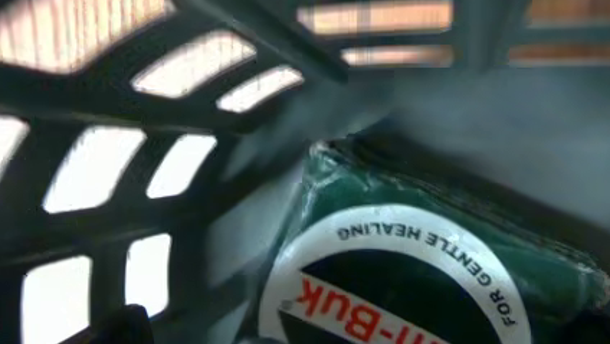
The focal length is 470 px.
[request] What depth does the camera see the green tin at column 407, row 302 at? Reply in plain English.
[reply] The depth at the green tin at column 407, row 302 is 9.4 cm.
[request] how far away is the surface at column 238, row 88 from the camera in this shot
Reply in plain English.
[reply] The z-distance from the camera to the surface at column 238, row 88 is 9.3 cm.
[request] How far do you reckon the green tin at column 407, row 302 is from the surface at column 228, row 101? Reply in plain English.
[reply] Measured point to point, the green tin at column 407, row 302 and the surface at column 228, row 101 are 5.5 cm apart.
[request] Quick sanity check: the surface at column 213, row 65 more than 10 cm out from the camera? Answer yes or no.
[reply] no
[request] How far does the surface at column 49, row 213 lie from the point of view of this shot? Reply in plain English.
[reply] The distance from the camera to the surface at column 49, row 213 comes out to 8.3 cm.
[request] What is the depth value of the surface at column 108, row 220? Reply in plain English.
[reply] Looking through the camera, the surface at column 108, row 220 is about 9.5 cm away.
